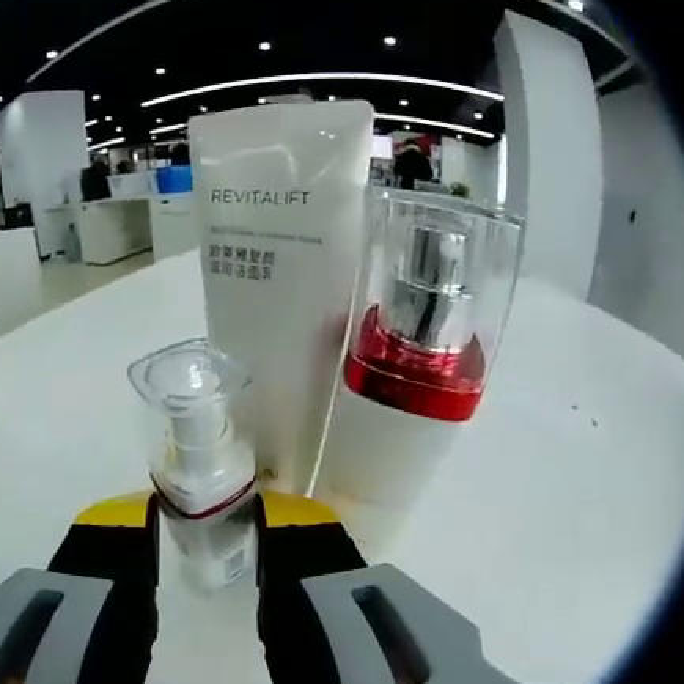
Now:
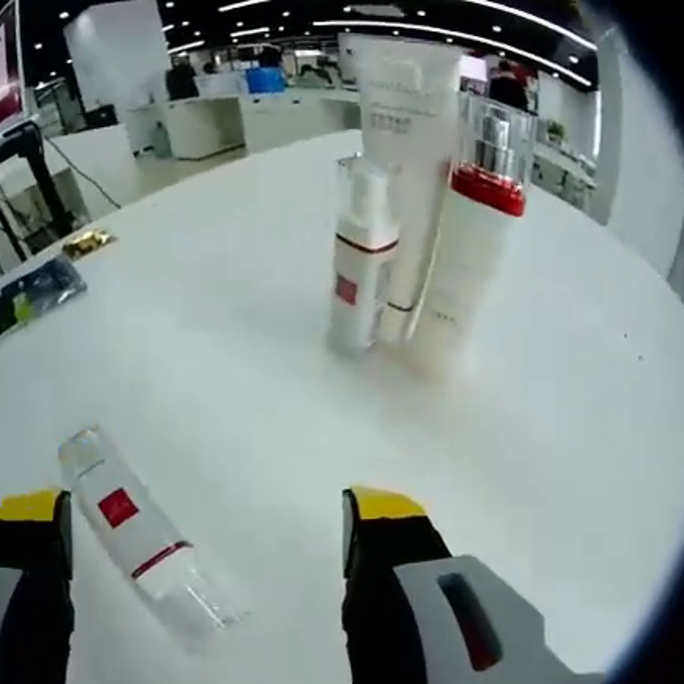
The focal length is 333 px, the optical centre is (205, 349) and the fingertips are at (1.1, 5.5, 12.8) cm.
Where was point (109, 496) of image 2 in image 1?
out of view
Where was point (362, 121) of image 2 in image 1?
[204, 260]
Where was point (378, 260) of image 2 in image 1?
[207, 522]
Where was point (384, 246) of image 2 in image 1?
[217, 504]
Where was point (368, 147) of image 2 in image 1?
[210, 306]
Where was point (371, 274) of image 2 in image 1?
[202, 535]
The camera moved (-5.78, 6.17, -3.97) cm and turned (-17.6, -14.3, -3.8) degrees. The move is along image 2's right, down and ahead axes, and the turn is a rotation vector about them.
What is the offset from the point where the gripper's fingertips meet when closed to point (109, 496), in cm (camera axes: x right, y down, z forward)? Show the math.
Match in image 1: out of view, so can't triangulate
Depth by eye ≈ 13.4 cm
Right of the camera ≈ -4.3 cm
Down from the camera ≈ 6.6 cm
Offset = (right, down, depth) − fingertips = (-4.3, 6.6, 13.4) − (1.1, 5.5, 12.8) = (-5.4, 1.1, 0.6) cm
Between the fingers? no
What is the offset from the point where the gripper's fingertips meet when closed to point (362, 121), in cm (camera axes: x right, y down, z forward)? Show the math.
Match in image 1: (204, 260)
Lens distortion: too large to triangulate
Depth by eye ≈ 13.4 cm
Right of the camera ≈ 8.5 cm
Down from the camera ≈ -12.3 cm
Offset = (right, down, depth) − fingertips = (8.5, -12.3, 13.4) − (1.1, 5.5, 12.8) = (7.4, -17.8, 0.6) cm
Between the fingers? no
